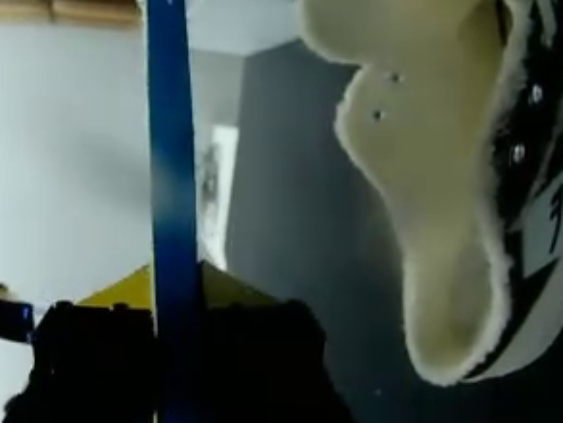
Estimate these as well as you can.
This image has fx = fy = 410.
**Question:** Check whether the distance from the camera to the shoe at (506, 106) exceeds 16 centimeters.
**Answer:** No

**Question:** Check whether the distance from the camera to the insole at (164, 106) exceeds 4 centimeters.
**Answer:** Yes

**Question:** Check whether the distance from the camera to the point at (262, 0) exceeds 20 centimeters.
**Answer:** Yes

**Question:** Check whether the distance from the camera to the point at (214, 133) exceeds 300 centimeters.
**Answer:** No

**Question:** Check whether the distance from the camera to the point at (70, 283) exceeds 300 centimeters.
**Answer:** No

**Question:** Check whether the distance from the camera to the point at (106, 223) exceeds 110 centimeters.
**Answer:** Yes

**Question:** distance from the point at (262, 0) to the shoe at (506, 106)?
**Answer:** 27.8 centimeters

